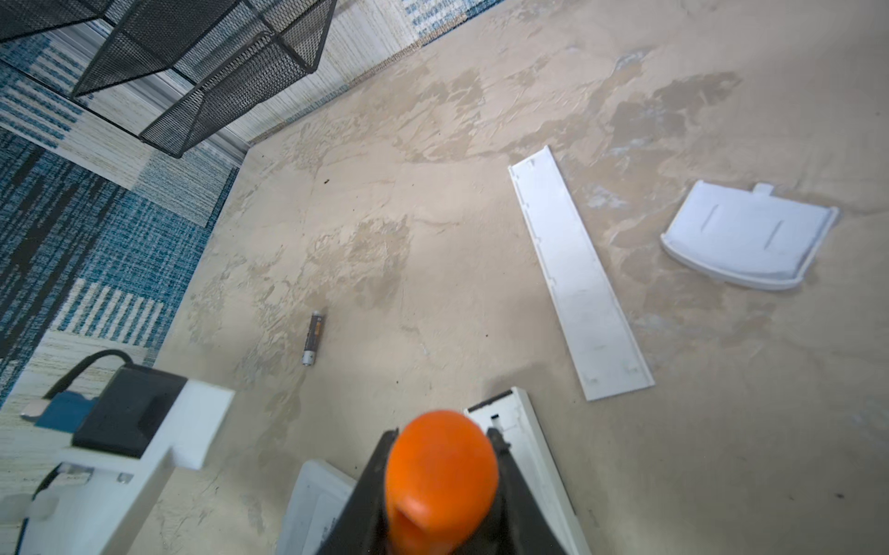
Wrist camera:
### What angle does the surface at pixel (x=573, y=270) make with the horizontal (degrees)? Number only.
1

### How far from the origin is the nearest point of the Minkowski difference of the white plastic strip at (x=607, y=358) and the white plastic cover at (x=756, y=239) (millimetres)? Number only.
28

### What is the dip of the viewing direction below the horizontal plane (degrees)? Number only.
51

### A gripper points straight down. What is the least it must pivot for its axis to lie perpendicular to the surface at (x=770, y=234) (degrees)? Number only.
4

